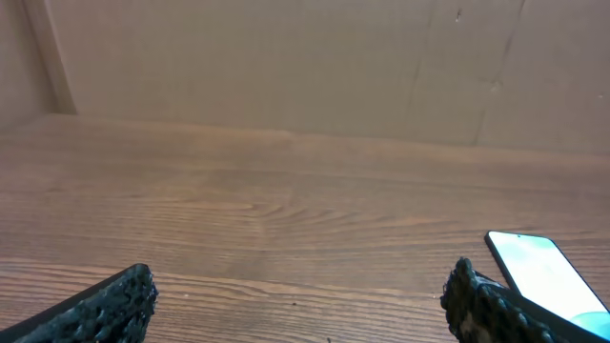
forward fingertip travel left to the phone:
7 inches
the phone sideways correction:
Right by 10 inches
